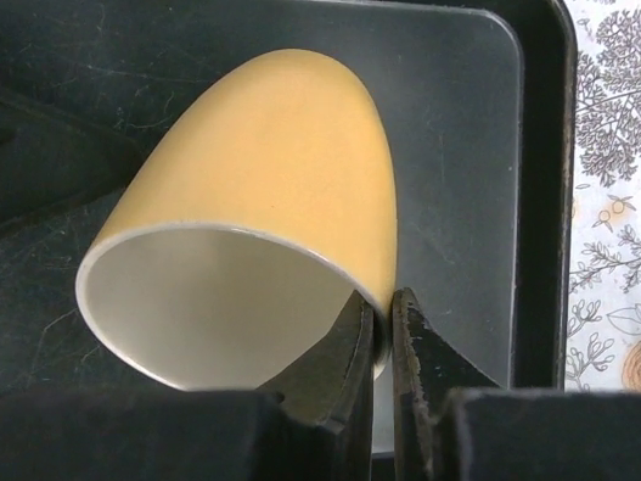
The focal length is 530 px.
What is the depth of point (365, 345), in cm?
10.1
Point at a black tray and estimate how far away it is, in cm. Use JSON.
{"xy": [83, 28], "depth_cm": 21.0}
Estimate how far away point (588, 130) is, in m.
0.262
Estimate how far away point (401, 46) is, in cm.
23.7
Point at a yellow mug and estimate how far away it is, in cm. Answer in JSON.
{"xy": [286, 191], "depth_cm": 12.0}
